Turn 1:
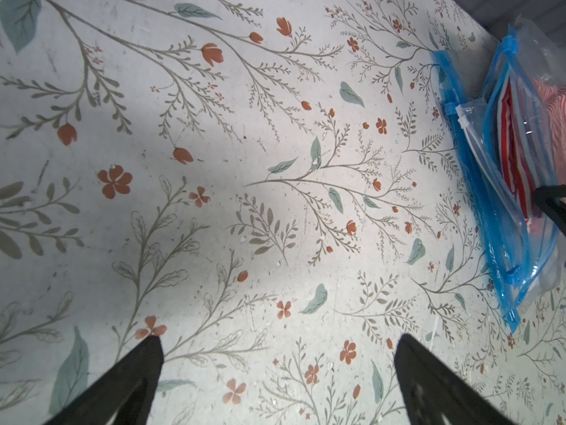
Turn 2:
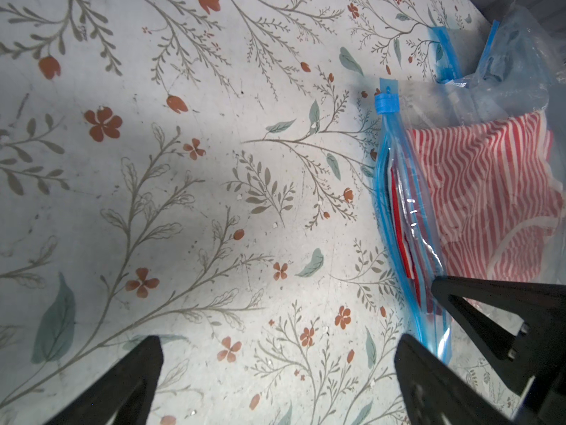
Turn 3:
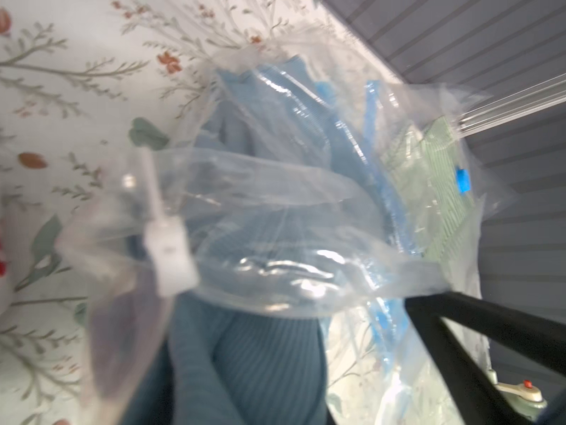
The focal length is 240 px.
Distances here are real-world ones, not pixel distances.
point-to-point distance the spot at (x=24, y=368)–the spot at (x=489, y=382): 7.7 inches
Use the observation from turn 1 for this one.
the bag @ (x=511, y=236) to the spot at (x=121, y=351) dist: 15.7 inches
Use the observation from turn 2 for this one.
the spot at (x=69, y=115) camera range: 4.4 inches
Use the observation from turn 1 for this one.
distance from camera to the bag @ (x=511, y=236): 11.5 inches
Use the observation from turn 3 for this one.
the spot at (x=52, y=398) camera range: 4.1 inches
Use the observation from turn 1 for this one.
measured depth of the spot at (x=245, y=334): 6.0 inches
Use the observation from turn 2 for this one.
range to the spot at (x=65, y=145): 4.4 inches
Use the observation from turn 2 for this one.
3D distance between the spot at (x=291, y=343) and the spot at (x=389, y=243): 4.8 inches
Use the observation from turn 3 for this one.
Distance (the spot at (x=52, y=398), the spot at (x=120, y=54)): 6.7 inches
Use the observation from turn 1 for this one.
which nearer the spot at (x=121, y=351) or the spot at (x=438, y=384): the spot at (x=438, y=384)
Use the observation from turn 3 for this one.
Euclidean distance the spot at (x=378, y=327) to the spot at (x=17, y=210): 11.7 inches
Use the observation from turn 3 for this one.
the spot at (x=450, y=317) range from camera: 3.7 inches
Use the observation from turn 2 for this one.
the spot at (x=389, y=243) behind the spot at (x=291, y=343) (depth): 2.2 inches
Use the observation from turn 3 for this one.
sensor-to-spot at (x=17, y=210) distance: 4.1 inches
